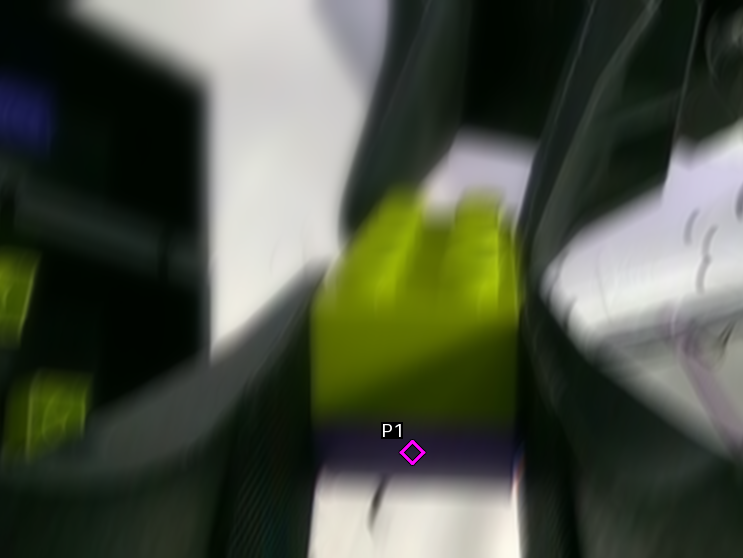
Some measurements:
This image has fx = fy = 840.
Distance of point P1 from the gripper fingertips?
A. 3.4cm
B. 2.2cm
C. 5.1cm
A.
